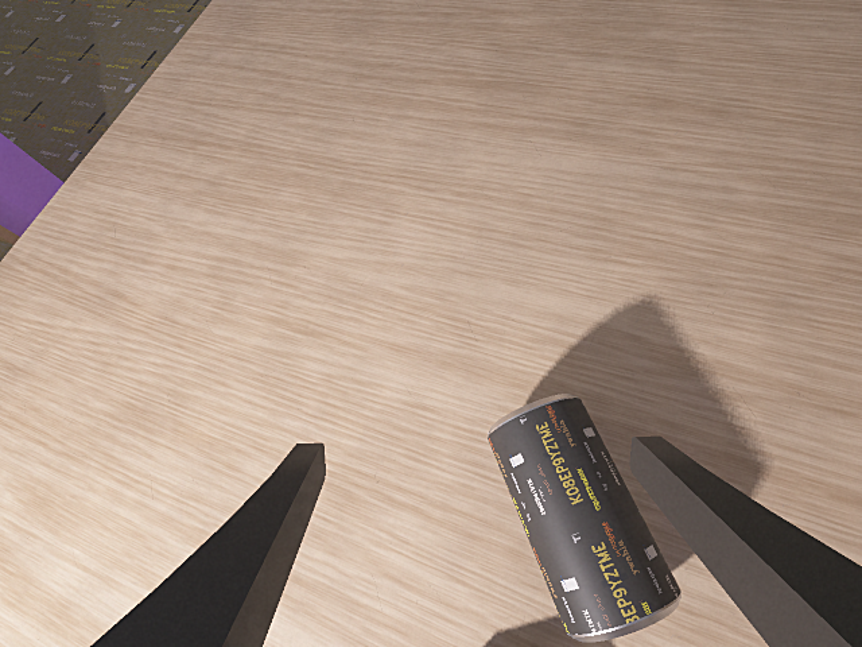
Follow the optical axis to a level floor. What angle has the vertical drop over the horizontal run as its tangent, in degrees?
approximately 64°
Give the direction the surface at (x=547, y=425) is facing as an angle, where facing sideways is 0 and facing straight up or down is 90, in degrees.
approximately 87°
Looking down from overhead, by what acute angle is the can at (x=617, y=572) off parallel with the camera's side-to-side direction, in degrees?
approximately 71°
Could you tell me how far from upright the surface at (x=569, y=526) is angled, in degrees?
approximately 70°
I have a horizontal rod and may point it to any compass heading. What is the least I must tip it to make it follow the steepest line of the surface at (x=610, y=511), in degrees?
approximately 23°
